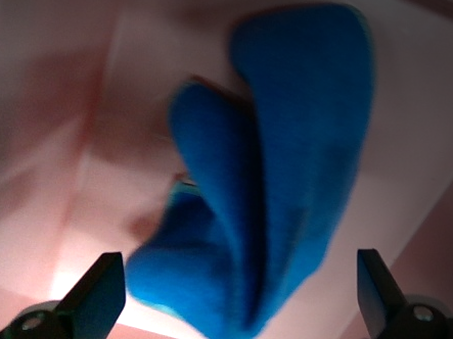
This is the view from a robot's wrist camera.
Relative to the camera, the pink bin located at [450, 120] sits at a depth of 23 centimeters.
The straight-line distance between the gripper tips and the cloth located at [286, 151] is 5 centimeters.
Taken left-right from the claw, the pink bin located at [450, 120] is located 12 centimeters right.
